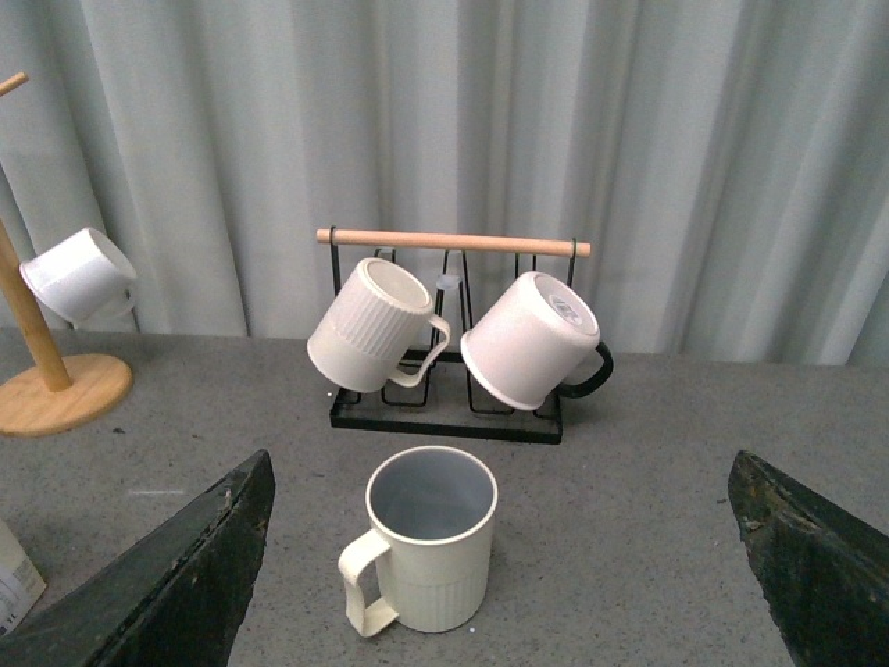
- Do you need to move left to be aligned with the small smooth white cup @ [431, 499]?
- yes
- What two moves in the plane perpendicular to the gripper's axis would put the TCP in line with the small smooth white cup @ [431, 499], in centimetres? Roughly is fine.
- 2 cm left, 23 cm down
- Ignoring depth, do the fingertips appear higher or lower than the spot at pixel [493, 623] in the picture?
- higher
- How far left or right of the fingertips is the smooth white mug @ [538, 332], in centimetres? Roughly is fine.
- 6 cm right
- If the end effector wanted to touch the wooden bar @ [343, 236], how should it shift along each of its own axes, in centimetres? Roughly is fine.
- 10 cm left, 10 cm down, 42 cm forward
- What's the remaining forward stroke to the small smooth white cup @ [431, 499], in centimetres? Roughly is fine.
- 21 cm
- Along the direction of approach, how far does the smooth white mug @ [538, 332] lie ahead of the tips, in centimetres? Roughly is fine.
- 30 cm
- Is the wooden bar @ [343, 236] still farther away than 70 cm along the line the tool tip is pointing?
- no
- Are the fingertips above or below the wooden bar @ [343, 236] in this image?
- below
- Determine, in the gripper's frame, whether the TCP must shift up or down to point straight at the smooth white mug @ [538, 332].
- down
